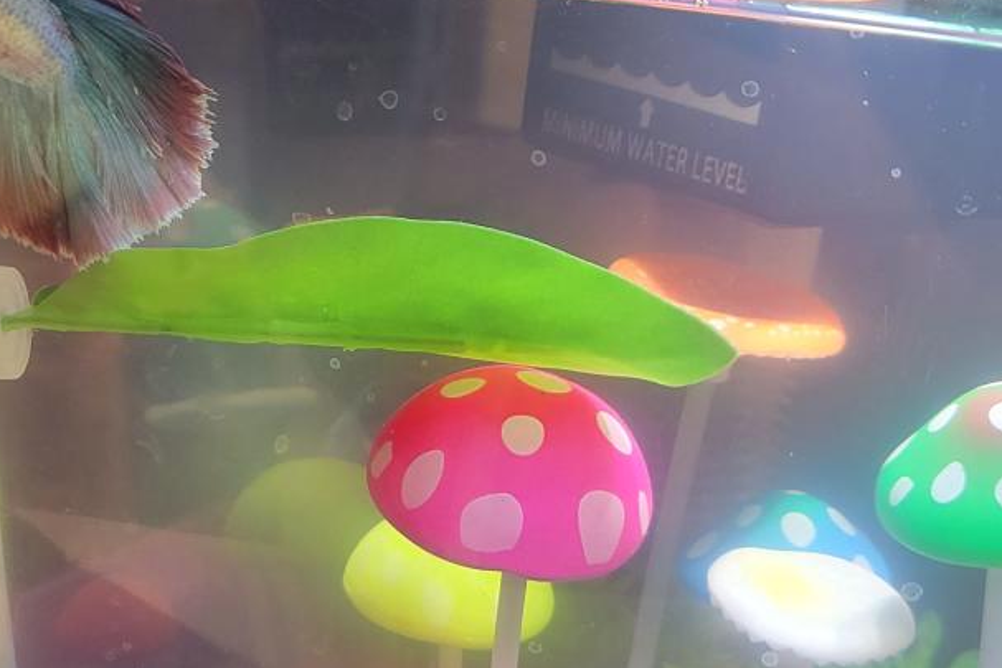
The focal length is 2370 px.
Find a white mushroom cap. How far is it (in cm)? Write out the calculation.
Location: (811, 606)
Endpoints: (707, 576), (912, 635)
Size in pixels = sqrt((912 - 707)**2 + (635 - 576)**2) = 213 px
True size ~ 3.0 cm
Depth = focal length * true size / size in pixels = 2370 * 3.0 / 213 = 33.4 cm
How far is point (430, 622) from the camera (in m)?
0.342
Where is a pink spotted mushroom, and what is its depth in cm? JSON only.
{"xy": [514, 523], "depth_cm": 32.6}
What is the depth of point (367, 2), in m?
0.302
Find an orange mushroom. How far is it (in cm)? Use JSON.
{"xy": [748, 335], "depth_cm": 31.1}
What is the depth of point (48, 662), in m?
0.353
